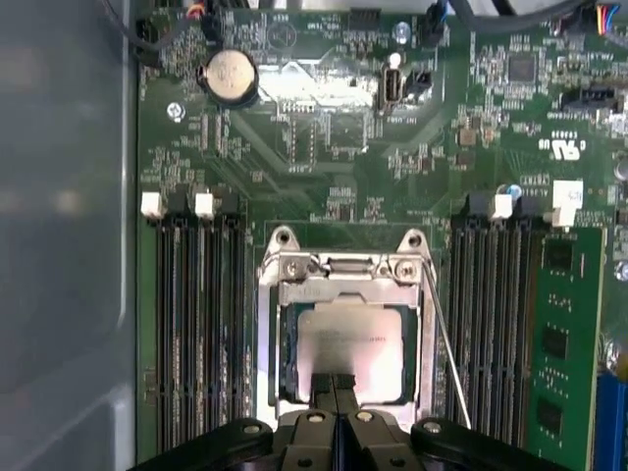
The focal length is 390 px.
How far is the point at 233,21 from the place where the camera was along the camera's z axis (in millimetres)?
163

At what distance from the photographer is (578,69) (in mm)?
165

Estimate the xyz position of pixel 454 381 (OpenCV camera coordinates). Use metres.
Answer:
(0.062, 0.061, 0.167)

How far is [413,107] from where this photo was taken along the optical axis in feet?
0.540

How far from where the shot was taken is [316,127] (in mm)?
165

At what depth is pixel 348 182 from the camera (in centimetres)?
16.6

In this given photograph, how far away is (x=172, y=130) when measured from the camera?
16.4 centimetres

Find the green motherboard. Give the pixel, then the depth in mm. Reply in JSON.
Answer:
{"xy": [324, 157], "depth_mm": 165}

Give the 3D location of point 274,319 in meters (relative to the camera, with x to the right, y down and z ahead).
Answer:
(-0.016, 0.033, 0.164)

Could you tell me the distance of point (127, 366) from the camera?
0.163 m

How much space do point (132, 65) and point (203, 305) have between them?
0.105 m

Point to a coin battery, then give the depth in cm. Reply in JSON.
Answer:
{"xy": [228, 74], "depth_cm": 15.8}

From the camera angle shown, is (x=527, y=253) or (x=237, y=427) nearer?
(x=237, y=427)

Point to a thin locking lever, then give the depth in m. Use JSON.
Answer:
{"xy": [444, 339], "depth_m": 0.166}

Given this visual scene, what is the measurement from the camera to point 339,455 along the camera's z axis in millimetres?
116

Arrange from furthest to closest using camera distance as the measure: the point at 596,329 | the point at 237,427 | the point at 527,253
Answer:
the point at 527,253, the point at 596,329, the point at 237,427

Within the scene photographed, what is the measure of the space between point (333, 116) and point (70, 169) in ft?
0.329

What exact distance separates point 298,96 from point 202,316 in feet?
0.334

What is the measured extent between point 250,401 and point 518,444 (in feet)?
0.385

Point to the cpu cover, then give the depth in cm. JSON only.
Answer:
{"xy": [343, 287], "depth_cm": 16.0}
